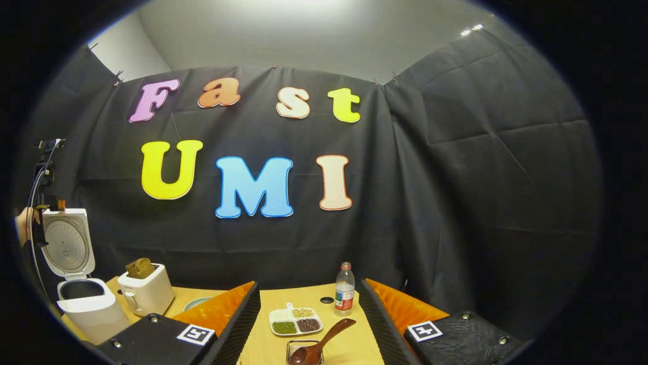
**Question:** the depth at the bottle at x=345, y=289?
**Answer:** I'd estimate 20.1 inches.

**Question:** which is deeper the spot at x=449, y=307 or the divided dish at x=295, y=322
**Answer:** That would be the spot at x=449, y=307.

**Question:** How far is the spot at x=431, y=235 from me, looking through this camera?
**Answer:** About 29.8 inches.

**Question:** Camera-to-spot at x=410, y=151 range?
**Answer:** Around 38.4 inches.

